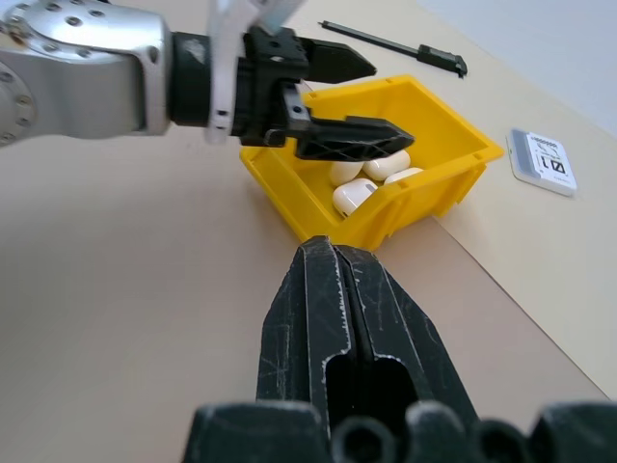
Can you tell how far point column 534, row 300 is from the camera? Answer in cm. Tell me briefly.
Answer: Depth: 31.5 cm.
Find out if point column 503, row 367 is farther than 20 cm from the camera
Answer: Yes
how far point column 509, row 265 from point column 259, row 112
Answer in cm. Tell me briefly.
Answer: Roughly 25.6 cm in a straight line.
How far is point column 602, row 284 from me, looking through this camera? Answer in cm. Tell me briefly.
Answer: Maybe 34.7 cm.
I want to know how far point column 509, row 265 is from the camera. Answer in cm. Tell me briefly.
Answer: 33.4 cm from the camera.
